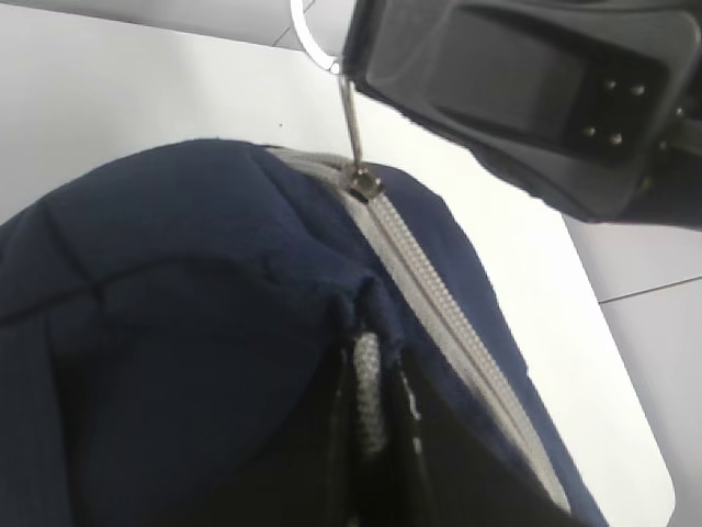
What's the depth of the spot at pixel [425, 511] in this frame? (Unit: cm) It's 6.2 centimeters away.
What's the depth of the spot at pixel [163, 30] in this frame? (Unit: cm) It's 35.4 centimeters away.
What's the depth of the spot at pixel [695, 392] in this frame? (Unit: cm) It's 60.8 centimeters away.
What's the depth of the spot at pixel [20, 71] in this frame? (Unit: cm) It's 27.9 centimeters away.
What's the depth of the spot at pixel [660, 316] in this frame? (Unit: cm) It's 61.2 centimeters away.
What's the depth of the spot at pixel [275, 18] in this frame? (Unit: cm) It's 41.9 centimeters away.
